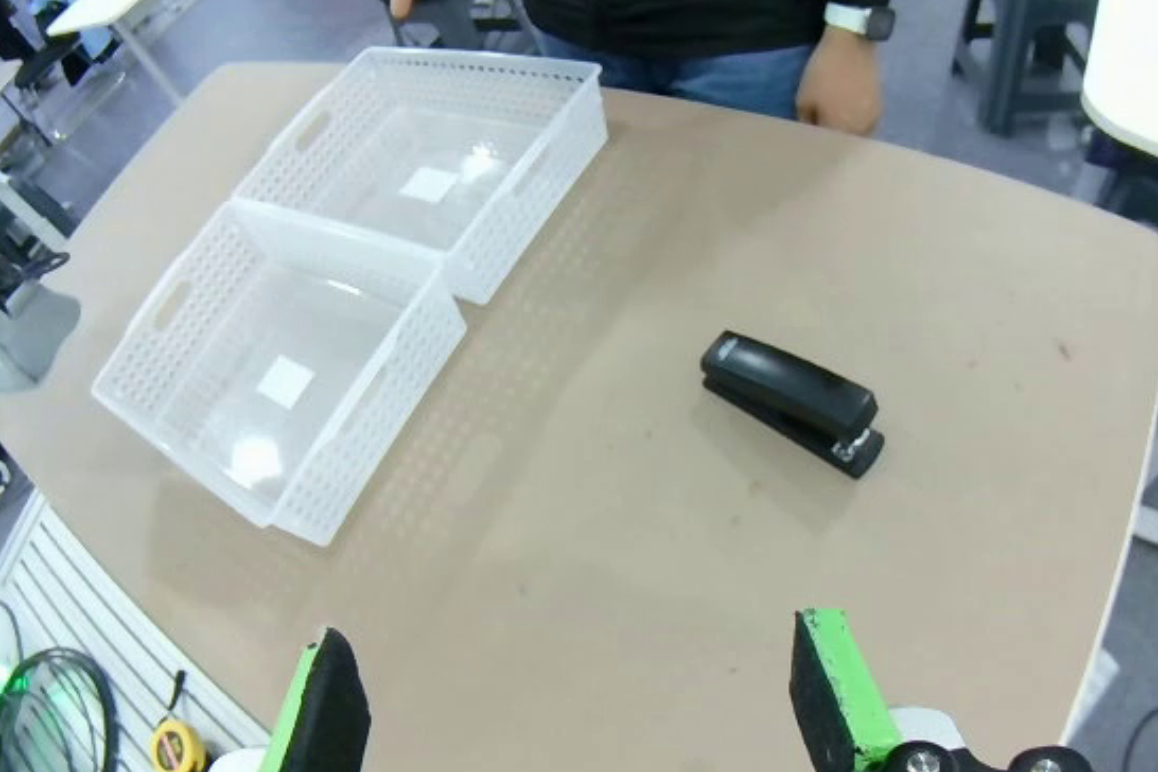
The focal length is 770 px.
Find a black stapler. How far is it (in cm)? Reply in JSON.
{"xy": [800, 397], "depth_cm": 42.4}
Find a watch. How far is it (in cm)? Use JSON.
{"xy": [870, 24], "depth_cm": 55.1}
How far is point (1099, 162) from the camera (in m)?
1.11
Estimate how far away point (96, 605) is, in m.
0.70
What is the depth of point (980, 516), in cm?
42.3
